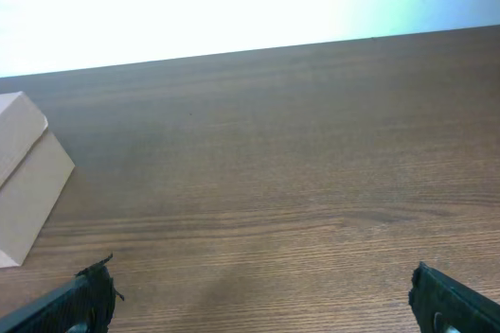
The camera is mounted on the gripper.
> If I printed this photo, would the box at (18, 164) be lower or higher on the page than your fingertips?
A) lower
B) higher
B) higher
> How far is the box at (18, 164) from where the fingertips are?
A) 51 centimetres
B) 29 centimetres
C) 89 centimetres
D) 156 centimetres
B) 29 centimetres
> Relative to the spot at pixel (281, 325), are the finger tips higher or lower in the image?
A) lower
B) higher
B) higher
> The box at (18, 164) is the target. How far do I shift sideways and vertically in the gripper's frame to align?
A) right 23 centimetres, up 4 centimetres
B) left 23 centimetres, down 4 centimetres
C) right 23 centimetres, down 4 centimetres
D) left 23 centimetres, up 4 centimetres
B) left 23 centimetres, down 4 centimetres
